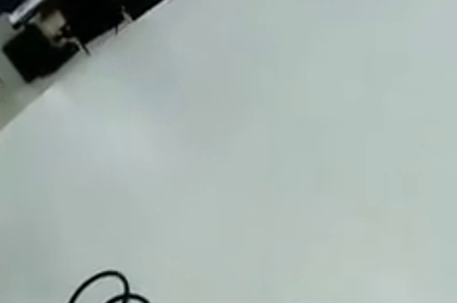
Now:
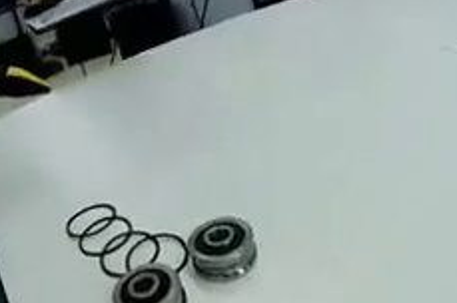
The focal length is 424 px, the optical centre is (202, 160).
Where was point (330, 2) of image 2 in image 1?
out of view
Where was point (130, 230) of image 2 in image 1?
out of view
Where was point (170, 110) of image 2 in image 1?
[184, 90]
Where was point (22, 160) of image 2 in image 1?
[13, 201]
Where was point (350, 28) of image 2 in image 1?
out of view
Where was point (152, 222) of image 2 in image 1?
out of view
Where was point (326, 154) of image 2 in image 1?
[434, 128]
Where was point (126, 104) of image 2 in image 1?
[128, 93]
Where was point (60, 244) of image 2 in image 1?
out of view
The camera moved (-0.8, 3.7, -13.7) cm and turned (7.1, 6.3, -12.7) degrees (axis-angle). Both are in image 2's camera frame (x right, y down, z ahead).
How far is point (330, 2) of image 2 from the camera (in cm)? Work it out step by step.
Match in image 1: out of view, so can't triangulate
Depth ≈ 80.1 cm
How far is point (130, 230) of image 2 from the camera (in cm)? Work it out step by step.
Match in image 1: out of view, so can't triangulate
Depth ≈ 31.1 cm
